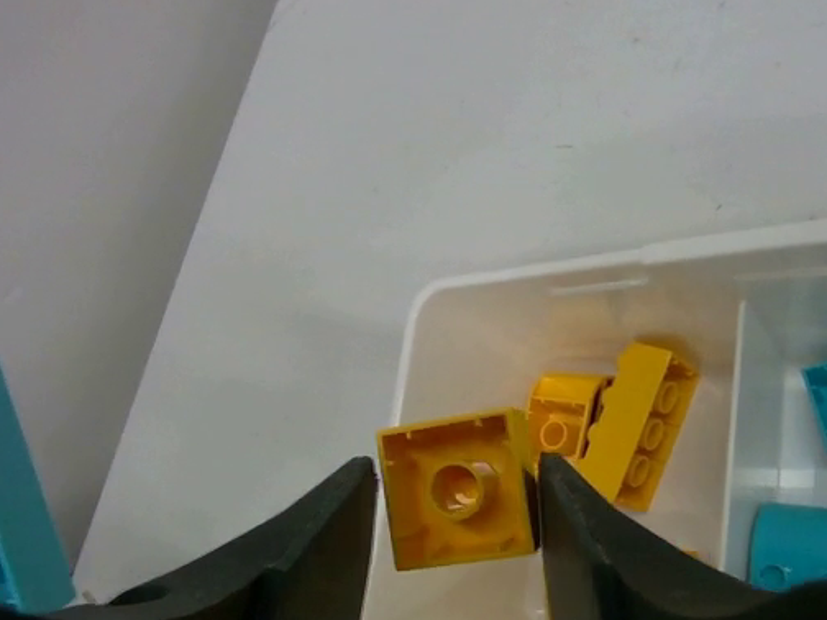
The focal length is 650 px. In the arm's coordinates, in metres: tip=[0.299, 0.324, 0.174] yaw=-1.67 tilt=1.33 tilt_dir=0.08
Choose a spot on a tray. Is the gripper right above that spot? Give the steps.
Tray: at (524, 281)
Where the gripper would land: (456, 468)
Gap right in the image: about -0.015 m, ignoring height (the point only appears right of the landing spot because of the viewpoint)
Gap up in the image: about 0.083 m
Image right, in the arm's axes = (cos(yaw), sin(yaw)) = (cos(-1.67), sin(-1.67)) = (-0.099, -0.995)
Image up, in the arm's axes = (-sin(yaw), cos(yaw)) = (0.995, -0.099)
Move = gap right * image right + gap up * image up = -0.015 * (-0.099, -0.995) + 0.083 * (0.995, -0.099) = (0.084, 0.007) m
New position = tip + move = (0.299, 0.324) + (0.084, 0.007) = (0.383, 0.331) m
Distance to move = sqrt(0.084^2 + 0.007^2) = 0.084 m
Lined up (within 0.02 m)? 0.084 >= 0.02, so no
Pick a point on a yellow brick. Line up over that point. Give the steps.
Yellow brick: at (456, 489)
Where the gripper would land: (456, 468)
Gap right in the image: about 0.005 m
Gap up in the image: about -0.007 m
Image right, in the arm's axes = (cos(yaw), sin(yaw)) = (cos(-1.67), sin(-1.67)) = (-0.099, -0.995)
Image up, in the arm's axes = (-sin(yaw), cos(yaw)) = (0.995, -0.099)
Move = gap right * image right + gap up * image up = 0.005 * (-0.099, -0.995) + (-0.007) * (0.995, -0.099) = (-0.007, -0.004) m
New position = tip + move = (0.299, 0.324) + (-0.007, -0.004) = (0.292, 0.320) m
Distance to move = sqrt((-0.007)^2 + (-0.004)^2) = 0.008 m
Lined up before the move (within 0.02 m)? 0.008 < 0.02, so yes
